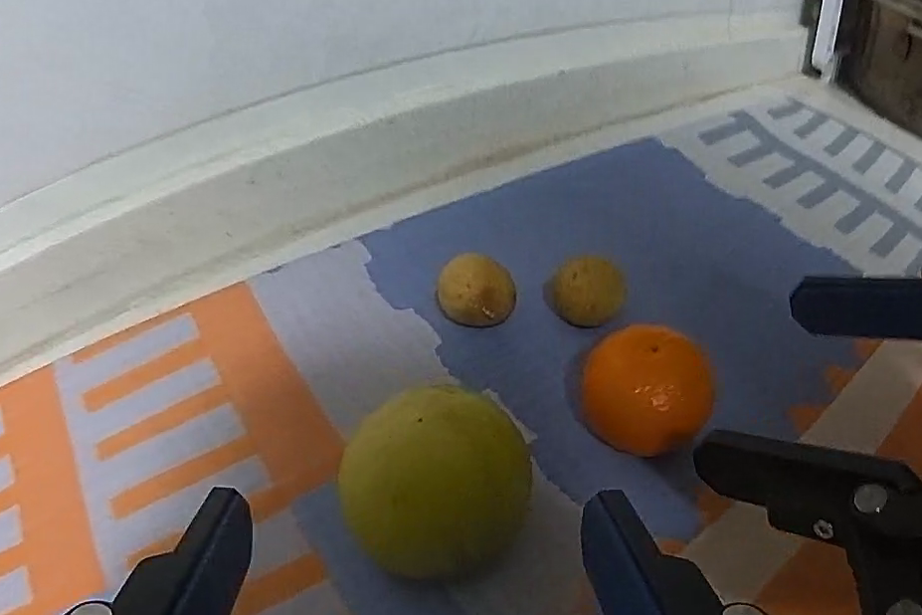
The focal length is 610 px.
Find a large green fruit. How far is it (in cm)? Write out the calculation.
Pixel: (436, 472)
Edge pixels: (359, 540), (515, 425)
Apparent size = sqrt((515 - 359)**2 + (540 - 425)**2) = 194 px
Real size ~ 4.6 cm
Depth = focal length * real size / apparent size = 610 * 4.6 / 194 = 14.5 cm
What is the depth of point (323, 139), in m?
0.253
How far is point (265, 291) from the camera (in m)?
0.236
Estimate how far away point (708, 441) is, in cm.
12.2
